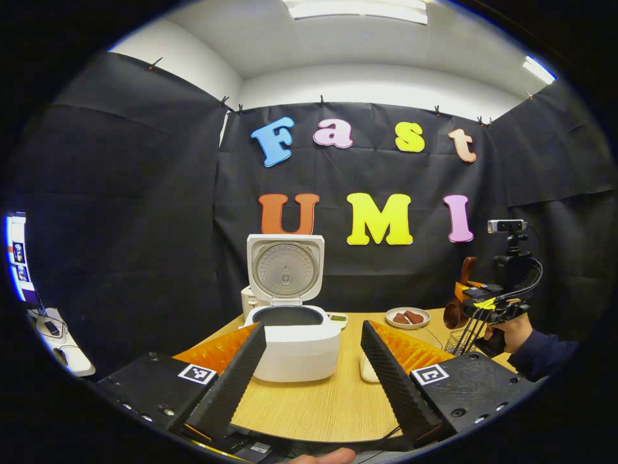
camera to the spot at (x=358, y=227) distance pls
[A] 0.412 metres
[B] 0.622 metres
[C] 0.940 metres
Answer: C
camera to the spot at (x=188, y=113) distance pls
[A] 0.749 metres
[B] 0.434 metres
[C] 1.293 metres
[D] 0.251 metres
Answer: A
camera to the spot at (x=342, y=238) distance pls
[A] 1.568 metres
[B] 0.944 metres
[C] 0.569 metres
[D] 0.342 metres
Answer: B
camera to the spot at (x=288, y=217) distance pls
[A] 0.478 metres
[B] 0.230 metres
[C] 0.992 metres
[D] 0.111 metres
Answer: C
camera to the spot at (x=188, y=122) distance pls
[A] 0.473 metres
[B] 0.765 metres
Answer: B
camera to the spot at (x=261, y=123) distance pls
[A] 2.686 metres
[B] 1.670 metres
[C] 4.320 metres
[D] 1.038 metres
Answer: D
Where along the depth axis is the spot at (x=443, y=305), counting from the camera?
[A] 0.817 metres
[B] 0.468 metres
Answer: A
